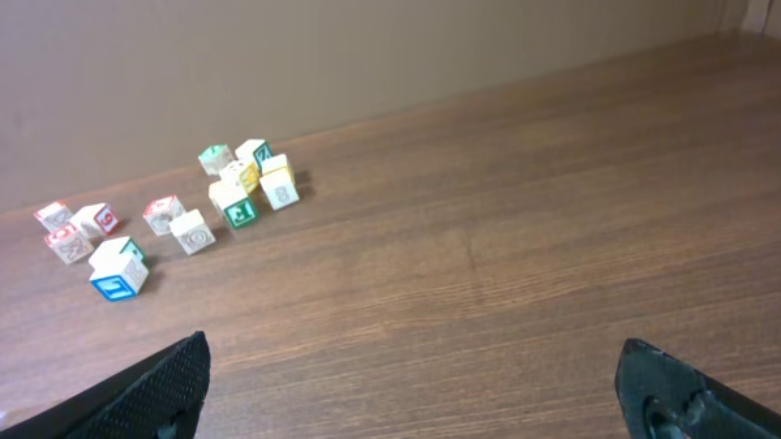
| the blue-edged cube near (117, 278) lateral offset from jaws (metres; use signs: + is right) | -0.272 |
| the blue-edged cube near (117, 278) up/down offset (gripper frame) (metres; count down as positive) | 0.150 |
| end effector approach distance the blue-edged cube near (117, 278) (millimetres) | 247 |
